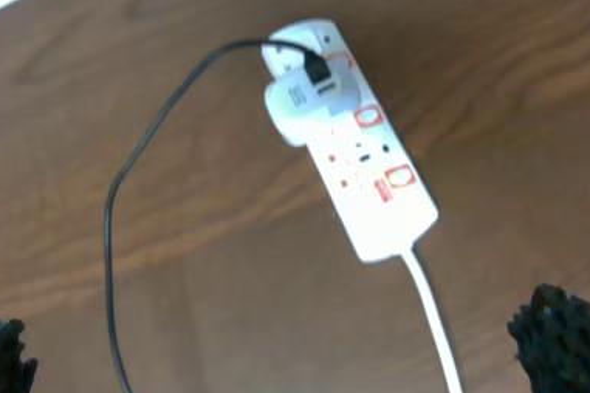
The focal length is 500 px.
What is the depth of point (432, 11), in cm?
43.6
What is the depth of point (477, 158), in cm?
38.8
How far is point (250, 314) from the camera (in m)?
0.39
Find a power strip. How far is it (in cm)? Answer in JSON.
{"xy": [383, 201], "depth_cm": 37.0}
